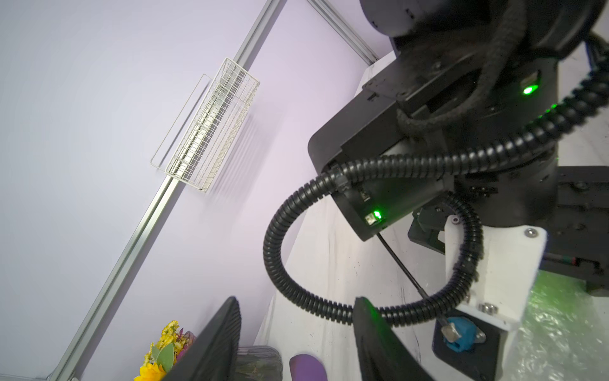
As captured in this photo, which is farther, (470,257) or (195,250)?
(195,250)

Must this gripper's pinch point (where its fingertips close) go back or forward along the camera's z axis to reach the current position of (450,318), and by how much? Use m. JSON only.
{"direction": "forward", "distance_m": 0.045}

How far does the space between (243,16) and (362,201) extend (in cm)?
75.0

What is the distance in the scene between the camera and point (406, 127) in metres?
0.10

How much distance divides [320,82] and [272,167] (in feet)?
1.10

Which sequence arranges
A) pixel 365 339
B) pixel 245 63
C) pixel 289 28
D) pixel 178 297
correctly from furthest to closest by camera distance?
pixel 289 28
pixel 245 63
pixel 178 297
pixel 365 339

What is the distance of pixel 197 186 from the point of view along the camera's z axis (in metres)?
0.58

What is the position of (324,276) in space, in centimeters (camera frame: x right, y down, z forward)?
(5.5, 19.4, 50.1)

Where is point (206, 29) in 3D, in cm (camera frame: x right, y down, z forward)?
(-26.3, -41.4, 59.6)

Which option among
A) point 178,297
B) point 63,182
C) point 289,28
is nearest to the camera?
point 63,182

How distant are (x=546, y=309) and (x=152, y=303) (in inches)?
28.42

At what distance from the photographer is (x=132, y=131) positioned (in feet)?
1.71

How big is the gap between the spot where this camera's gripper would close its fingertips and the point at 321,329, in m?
0.41

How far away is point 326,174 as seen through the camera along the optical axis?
0.327 ft

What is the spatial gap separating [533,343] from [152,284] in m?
0.70

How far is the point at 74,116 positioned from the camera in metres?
0.48

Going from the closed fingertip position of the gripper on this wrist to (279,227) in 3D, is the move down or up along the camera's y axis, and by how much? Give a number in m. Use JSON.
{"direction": "up", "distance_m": 0.032}

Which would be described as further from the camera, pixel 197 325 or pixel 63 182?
pixel 197 325

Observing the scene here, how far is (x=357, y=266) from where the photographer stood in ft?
1.41

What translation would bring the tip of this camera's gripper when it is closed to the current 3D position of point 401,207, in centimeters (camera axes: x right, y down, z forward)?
(5.2, -4.1, 1.5)

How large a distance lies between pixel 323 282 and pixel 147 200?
469 mm

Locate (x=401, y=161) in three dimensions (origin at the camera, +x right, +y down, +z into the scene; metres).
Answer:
(0.043, -0.010, 0.092)

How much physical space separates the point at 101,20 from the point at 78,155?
0.30m

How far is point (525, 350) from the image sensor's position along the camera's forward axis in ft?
0.69

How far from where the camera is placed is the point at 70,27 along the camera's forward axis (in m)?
0.48

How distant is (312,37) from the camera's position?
2.430 feet

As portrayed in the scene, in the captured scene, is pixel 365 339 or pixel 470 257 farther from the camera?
pixel 470 257
